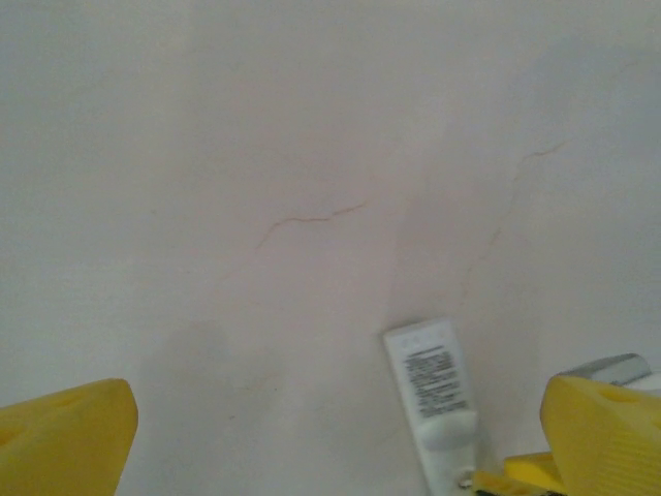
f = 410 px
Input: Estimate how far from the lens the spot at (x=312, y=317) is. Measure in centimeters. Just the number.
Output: 28.1
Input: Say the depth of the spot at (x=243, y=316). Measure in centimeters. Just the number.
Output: 26.7
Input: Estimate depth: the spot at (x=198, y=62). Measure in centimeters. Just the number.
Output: 29.6
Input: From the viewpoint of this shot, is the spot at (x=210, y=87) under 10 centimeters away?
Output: No
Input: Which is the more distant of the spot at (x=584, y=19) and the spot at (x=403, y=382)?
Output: spot at (x=584, y=19)
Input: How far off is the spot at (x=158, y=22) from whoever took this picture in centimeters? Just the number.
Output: 29.3
